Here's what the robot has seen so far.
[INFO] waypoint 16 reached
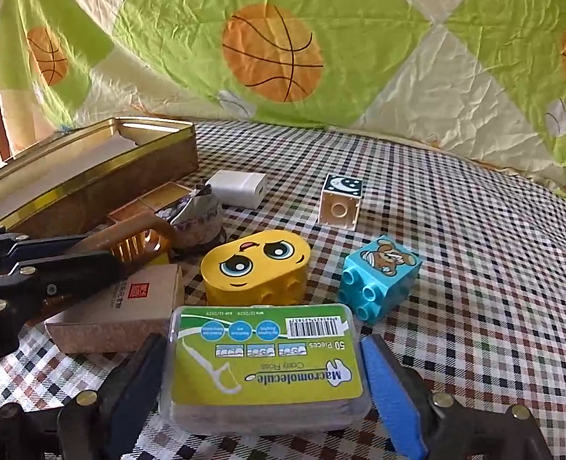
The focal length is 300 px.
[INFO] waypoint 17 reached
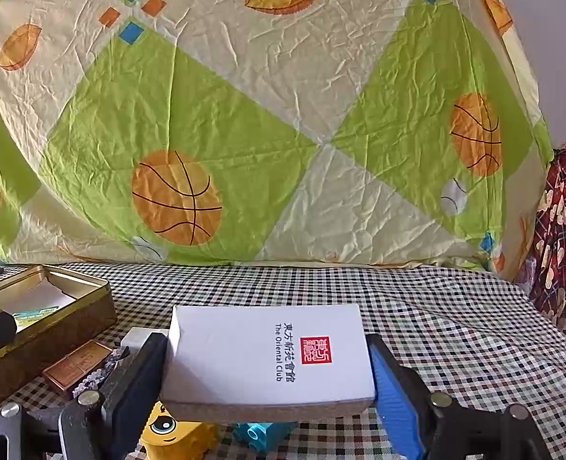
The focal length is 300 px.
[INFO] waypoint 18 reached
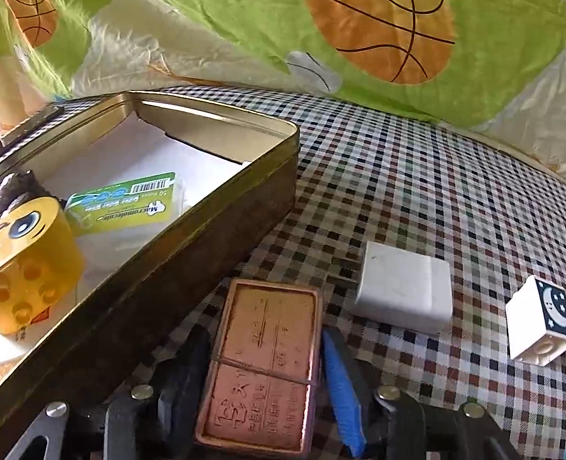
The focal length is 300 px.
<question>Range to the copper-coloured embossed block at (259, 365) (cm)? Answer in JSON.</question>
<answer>{"answer_cm": 9.5}</answer>
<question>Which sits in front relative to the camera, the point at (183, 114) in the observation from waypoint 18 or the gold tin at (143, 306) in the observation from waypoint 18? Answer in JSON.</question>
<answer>{"answer": "gold tin at (143, 306) in the observation from waypoint 18"}</answer>
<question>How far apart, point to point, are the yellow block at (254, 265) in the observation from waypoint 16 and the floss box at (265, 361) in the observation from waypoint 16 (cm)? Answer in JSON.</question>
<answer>{"answer_cm": 6.0}</answer>
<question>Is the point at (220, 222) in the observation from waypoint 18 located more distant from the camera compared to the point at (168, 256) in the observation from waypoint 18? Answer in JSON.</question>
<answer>{"answer": true}</answer>
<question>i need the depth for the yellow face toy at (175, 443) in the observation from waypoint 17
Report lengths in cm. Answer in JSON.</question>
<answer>{"answer_cm": 13.5}</answer>
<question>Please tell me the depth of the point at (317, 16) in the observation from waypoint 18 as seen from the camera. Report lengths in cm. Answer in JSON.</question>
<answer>{"answer_cm": 24.2}</answer>
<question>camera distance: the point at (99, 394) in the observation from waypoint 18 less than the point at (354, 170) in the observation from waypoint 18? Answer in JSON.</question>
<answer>{"answer": true}</answer>
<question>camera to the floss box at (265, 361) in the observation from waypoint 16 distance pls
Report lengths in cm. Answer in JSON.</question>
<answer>{"answer_cm": 10.0}</answer>
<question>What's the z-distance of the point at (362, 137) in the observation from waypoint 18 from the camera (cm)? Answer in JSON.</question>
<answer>{"answer_cm": 26.9}</answer>
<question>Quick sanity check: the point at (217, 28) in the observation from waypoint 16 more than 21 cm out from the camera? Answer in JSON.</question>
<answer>{"answer": true}</answer>
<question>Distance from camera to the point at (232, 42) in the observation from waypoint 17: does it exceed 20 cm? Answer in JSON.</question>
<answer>{"answer": true}</answer>
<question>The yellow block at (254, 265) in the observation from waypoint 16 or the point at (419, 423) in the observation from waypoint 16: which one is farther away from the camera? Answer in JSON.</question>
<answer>{"answer": "yellow block at (254, 265) in the observation from waypoint 16"}</answer>
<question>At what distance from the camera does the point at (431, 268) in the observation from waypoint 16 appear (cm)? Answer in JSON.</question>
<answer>{"answer_cm": 20.5}</answer>
